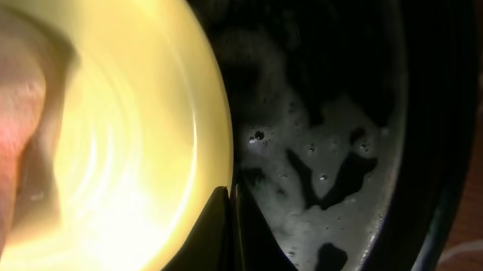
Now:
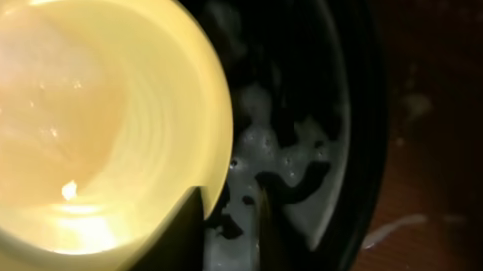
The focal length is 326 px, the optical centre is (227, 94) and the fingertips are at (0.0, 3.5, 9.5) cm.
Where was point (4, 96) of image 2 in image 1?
out of view
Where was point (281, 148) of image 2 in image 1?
[310, 128]
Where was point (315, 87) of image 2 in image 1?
[356, 49]
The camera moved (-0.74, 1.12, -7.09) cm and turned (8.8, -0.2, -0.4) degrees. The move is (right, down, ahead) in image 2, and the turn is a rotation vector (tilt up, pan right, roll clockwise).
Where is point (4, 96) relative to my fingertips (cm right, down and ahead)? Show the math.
Same point in image 1: out of view, so can't triangulate
Depth by eye ≈ 18.8 cm
Right of the camera = (x − centre x) × depth / focal length = (4 − 227) × 18.8 / 326 = -12.9 cm
Down from the camera = (y − centre y) × depth / focal length = (96 − 94) × 18.8 / 326 = 0.1 cm
Offset = (right, down, depth) − fingertips = (-12.9, 0.1, 18.8) − (0.0, 3.5, 9.5) = (-12.9, -3.4, 9.3) cm
If I closed now, would that point be between the fingertips? no
